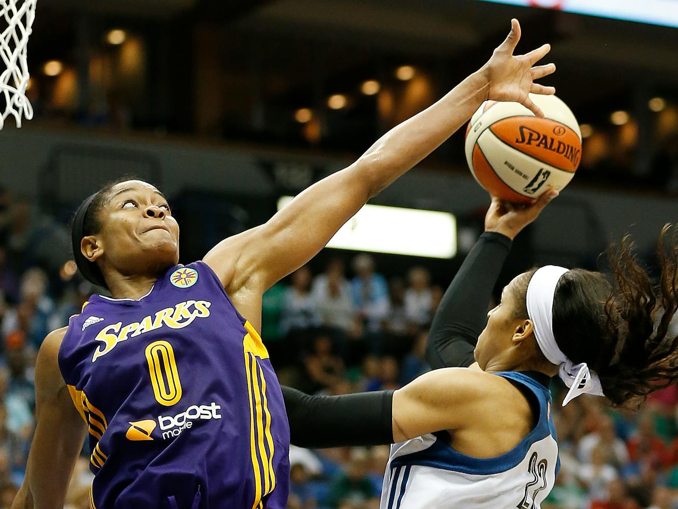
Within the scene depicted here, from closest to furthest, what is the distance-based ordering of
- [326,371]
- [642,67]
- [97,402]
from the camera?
[97,402]
[326,371]
[642,67]

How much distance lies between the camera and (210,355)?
7.61 feet

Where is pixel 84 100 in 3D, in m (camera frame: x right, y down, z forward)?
(-3.12, -1.88, 12.64)

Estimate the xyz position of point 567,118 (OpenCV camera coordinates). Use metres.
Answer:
(0.77, -0.45, 3.44)

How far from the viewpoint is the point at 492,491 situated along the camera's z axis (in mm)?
2490

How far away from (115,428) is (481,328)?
130 centimetres

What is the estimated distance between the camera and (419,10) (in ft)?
44.4

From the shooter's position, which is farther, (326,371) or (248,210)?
(248,210)

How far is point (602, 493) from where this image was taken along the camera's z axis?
29.9 ft

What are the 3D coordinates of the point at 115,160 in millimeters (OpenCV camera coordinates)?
(-2446, -1025, 11297)

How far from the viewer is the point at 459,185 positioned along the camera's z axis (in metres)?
13.4

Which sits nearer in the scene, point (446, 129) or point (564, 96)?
point (446, 129)

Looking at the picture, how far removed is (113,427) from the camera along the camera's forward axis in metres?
2.26

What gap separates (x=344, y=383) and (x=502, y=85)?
7.11m

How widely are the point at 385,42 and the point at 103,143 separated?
4408mm

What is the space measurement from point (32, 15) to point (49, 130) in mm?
8809

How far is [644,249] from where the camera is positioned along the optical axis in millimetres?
13670

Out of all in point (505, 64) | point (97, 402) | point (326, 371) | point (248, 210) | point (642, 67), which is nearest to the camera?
point (97, 402)

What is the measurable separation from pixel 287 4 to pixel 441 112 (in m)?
10.7

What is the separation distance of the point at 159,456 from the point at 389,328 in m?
8.84

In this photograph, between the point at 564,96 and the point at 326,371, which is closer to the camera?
the point at 326,371

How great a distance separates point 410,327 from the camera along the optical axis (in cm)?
1110

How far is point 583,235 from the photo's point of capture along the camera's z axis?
13.2 m
